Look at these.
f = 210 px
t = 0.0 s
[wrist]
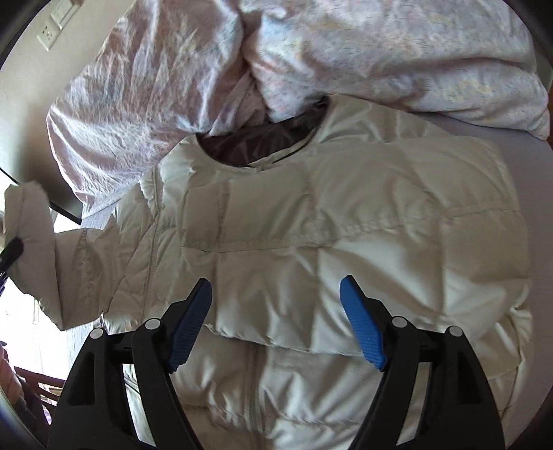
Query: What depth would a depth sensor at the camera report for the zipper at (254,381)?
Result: 12.6 cm
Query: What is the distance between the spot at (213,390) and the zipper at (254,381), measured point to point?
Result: 3.4 cm
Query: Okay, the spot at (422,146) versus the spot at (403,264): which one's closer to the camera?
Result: the spot at (403,264)
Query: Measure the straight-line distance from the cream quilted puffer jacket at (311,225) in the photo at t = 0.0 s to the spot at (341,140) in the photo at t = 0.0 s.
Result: 10.7 cm
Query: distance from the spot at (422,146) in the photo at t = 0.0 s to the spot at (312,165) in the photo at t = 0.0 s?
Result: 11.2 cm
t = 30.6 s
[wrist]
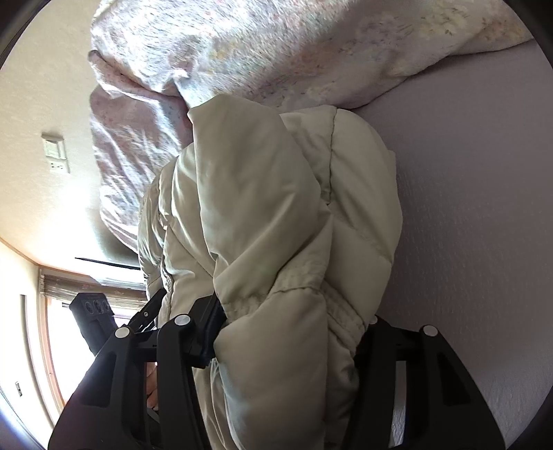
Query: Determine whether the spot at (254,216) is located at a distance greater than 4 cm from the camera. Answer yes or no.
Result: yes
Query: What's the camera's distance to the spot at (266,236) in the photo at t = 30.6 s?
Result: 7.7 cm
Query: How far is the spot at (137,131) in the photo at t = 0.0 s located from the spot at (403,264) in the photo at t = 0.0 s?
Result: 37.0 cm
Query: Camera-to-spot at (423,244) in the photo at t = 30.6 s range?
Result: 10.5 cm
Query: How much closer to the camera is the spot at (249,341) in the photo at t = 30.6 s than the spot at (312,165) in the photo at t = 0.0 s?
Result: 13.6 cm
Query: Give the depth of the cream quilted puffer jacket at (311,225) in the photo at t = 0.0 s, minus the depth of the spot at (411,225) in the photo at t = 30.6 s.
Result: 6.3 cm
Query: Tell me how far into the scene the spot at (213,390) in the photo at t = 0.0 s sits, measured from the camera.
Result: 12.1 cm
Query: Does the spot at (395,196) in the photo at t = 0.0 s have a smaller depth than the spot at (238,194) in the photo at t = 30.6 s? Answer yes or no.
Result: no
